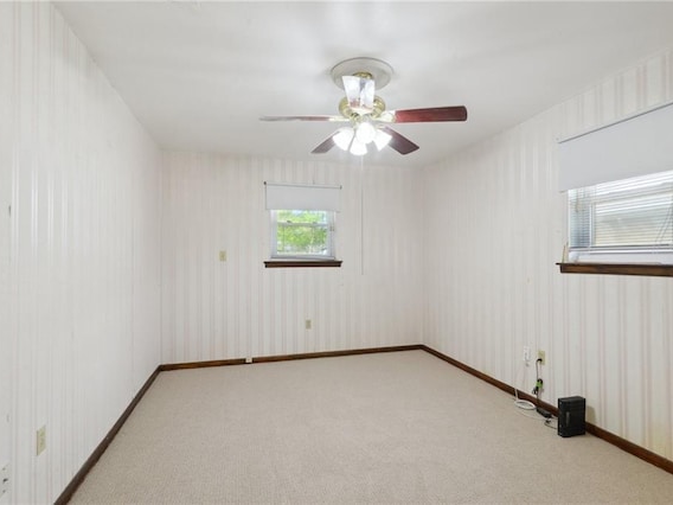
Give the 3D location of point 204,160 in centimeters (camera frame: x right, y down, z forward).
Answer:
(-148, -103, 414)

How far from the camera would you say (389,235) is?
4.73 metres

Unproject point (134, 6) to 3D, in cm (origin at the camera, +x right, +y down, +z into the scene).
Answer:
(-92, -112, 170)

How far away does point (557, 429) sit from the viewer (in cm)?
251

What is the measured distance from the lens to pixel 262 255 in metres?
4.30

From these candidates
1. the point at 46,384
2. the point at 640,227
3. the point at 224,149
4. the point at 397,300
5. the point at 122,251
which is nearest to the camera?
the point at 46,384

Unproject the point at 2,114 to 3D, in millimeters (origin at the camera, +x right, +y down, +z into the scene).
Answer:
(-1205, -499, 1351)

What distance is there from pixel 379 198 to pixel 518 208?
1.87m

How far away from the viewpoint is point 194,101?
2730mm

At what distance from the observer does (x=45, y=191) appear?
1653 mm

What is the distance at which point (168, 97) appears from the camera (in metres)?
2.67

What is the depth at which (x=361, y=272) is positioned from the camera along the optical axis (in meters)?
4.64

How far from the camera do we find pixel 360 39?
6.27ft

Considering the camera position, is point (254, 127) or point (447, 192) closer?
point (254, 127)

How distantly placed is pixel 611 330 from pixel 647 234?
64 cm

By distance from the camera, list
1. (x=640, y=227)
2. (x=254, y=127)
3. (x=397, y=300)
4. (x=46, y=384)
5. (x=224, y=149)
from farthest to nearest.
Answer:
(x=397, y=300), (x=224, y=149), (x=254, y=127), (x=640, y=227), (x=46, y=384)

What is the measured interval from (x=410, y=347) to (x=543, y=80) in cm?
337

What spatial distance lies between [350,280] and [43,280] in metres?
3.31

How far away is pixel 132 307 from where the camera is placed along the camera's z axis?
2943 mm

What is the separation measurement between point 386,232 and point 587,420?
284 centimetres

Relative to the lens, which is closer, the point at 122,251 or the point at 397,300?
the point at 122,251

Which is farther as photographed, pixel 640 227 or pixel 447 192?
pixel 447 192

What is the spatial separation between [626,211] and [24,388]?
131 inches
